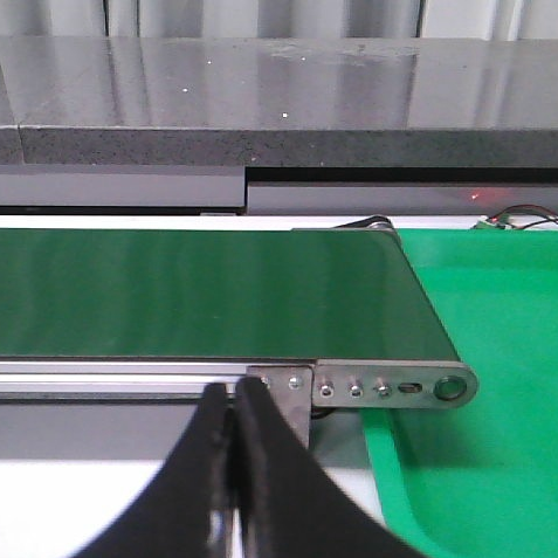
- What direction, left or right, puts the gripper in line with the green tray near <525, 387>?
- right
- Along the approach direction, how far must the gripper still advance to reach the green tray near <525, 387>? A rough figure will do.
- 0.22 m
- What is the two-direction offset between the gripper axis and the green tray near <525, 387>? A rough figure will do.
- right by 0.19 m, down by 0.13 m
